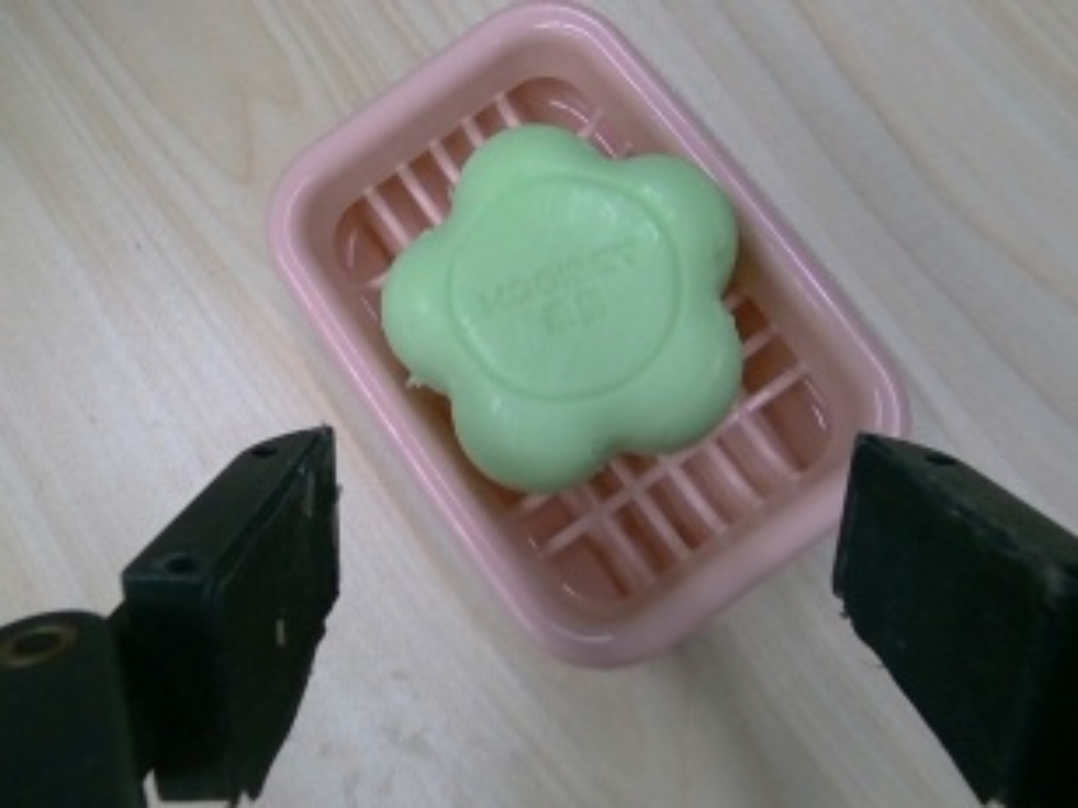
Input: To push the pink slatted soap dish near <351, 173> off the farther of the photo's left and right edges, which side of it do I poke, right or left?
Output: left
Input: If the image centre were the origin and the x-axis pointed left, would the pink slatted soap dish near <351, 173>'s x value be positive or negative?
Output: positive
